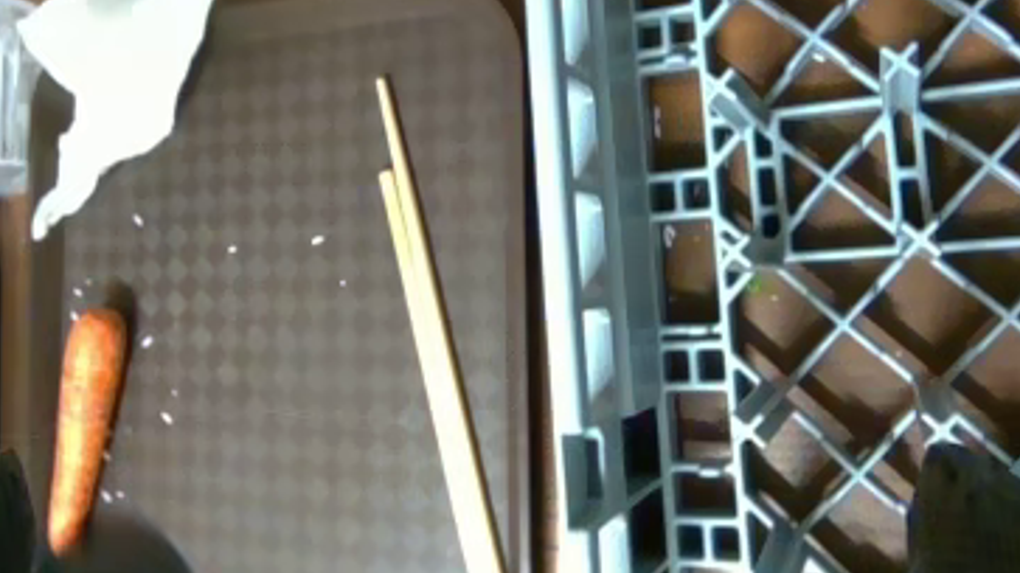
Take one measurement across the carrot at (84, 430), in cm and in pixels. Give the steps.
Physical span ≈ 13.1 cm
Edges: (70, 545), (100, 310)
Span in pixels = √((100 - 70)² + (545 - 310)²) = 237 px
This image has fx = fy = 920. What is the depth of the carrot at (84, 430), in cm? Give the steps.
Distance = focal length × physical span / span in pixels = 920 × 13.1 / 237 = 50.9 cm
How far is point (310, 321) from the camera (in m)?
0.45
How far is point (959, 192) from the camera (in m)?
0.32
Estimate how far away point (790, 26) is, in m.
0.35
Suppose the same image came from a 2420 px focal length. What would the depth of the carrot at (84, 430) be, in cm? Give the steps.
Distance = focal length × physical span / span in pixels = 2420 × 13.1 / 237 = 133.8 cm
